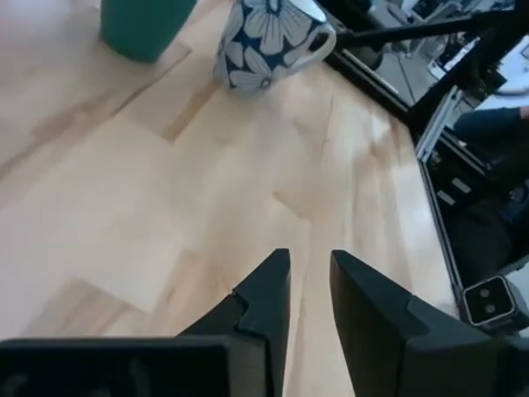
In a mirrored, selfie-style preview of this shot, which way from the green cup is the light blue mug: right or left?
left
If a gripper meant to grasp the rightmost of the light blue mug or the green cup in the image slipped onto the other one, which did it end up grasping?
the green cup
